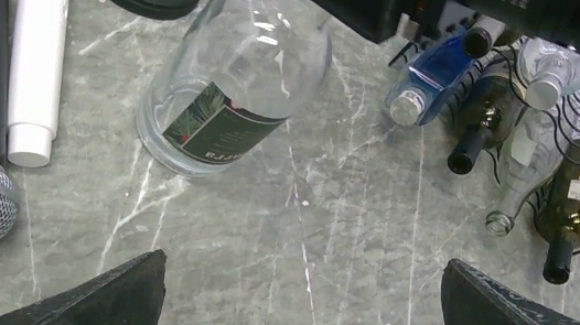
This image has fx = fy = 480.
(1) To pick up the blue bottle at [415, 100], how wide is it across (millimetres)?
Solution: It measures about 56 millimetres.
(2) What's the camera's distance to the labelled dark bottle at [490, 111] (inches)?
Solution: About 23.4 inches.
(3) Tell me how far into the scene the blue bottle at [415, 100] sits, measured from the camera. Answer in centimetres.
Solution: The blue bottle at [415, 100] sits about 51.4 centimetres away.
